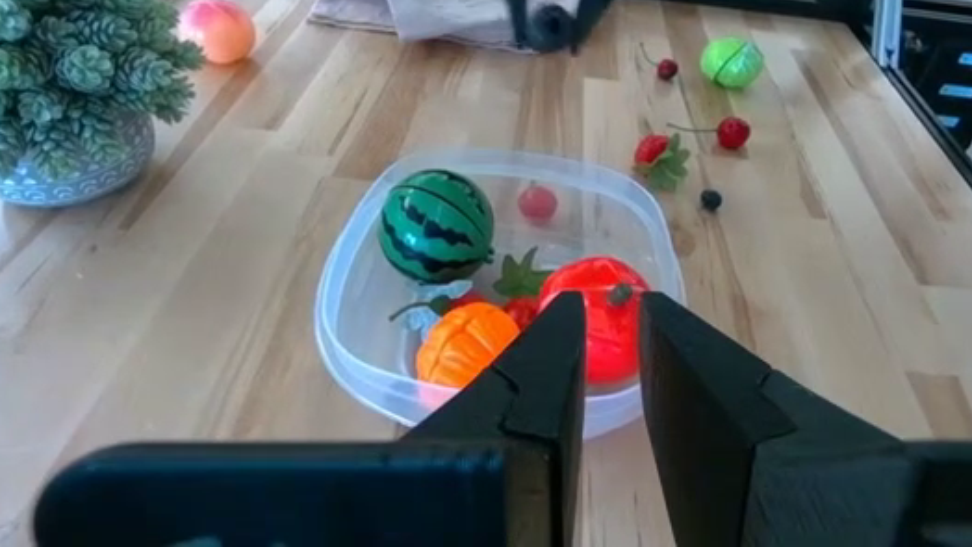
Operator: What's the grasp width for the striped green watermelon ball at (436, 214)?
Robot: around 5.9 cm
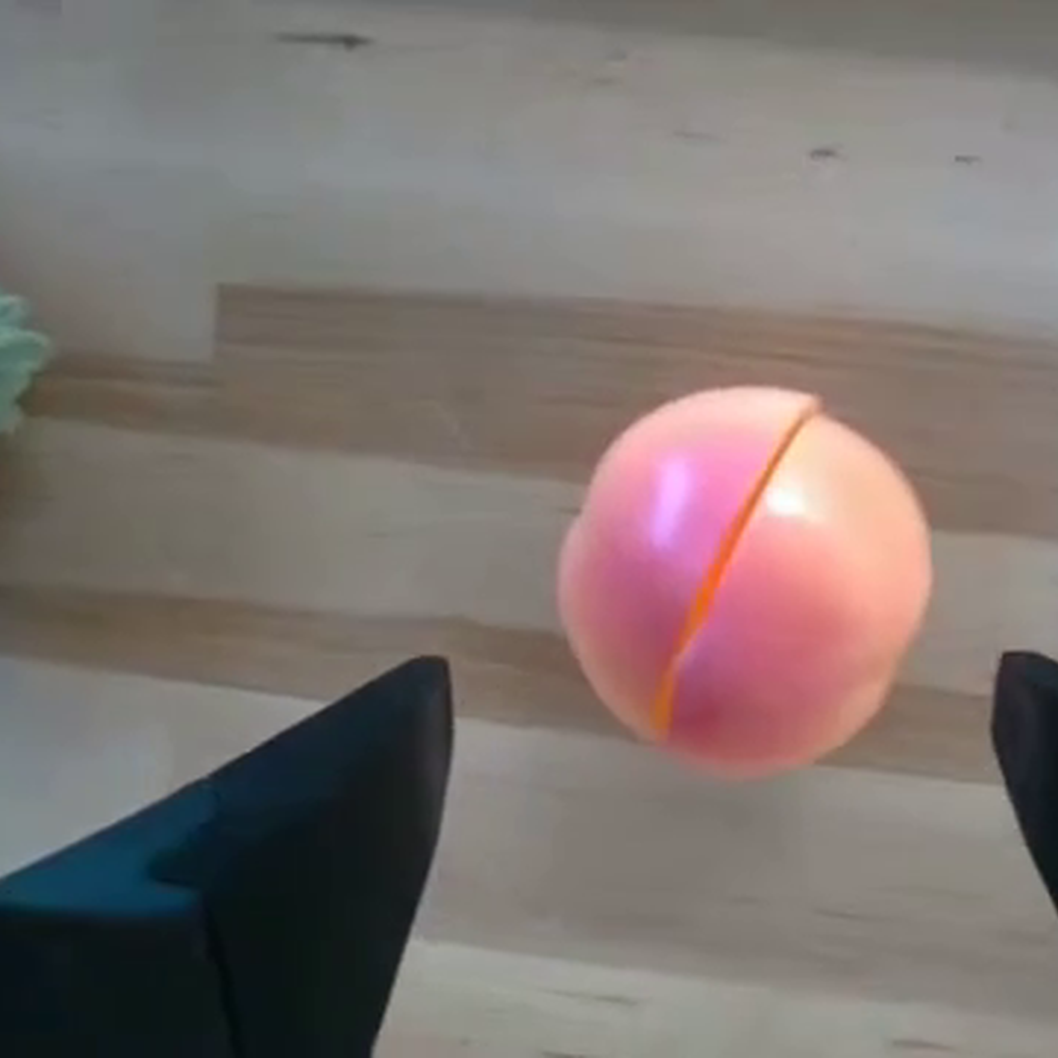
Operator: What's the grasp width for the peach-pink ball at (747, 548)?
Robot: around 4.9 cm
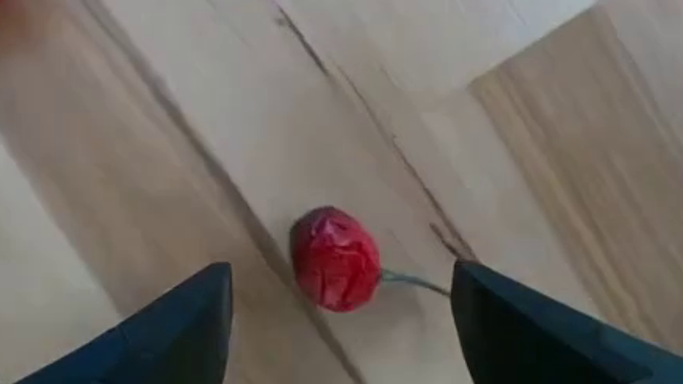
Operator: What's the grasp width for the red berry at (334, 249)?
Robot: around 1.8 cm
